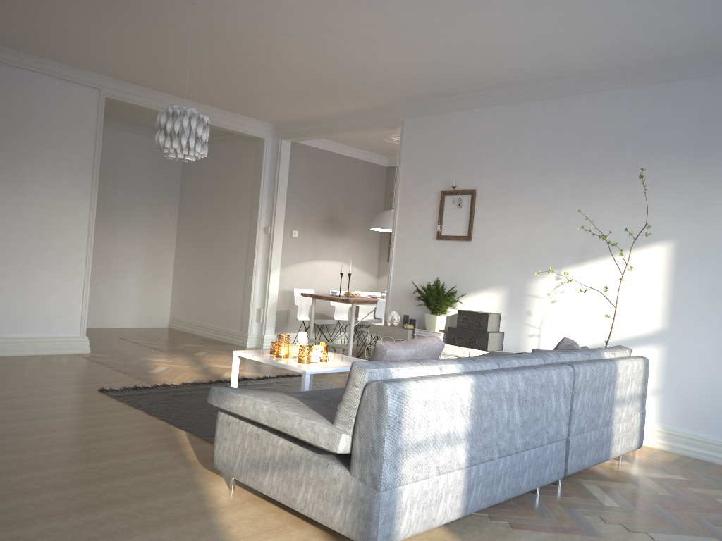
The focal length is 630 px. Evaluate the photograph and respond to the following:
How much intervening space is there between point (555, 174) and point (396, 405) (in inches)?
139

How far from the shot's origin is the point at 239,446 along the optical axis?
2823 millimetres

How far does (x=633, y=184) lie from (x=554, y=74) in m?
1.09

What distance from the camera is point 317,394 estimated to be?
10.4ft

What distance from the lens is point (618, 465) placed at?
3.96 metres

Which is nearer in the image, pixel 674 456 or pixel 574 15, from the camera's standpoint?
pixel 574 15

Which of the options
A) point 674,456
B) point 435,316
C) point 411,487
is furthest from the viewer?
point 435,316

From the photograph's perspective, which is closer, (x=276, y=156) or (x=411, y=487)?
(x=411, y=487)

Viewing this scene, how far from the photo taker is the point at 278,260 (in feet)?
25.8

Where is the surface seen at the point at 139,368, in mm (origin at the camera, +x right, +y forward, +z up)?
(-2044, 5762, -815)

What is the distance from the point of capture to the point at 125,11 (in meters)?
4.48

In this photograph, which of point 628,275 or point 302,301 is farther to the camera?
point 302,301

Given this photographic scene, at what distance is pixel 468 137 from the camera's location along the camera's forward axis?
5801 mm

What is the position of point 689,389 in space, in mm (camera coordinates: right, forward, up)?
(2304, 4389, -765)

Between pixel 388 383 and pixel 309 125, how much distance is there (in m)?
5.56

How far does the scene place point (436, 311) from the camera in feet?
18.7

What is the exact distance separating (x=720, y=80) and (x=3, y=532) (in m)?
4.92

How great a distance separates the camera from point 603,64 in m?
4.68

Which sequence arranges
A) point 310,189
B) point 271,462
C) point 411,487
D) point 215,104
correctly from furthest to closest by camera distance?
point 310,189 > point 215,104 > point 271,462 > point 411,487

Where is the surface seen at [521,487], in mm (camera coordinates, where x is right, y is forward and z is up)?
(758, 2953, -981)

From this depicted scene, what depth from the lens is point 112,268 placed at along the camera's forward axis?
336 inches

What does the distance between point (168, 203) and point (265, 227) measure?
2.05 m

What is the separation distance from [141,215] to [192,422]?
17.8 ft
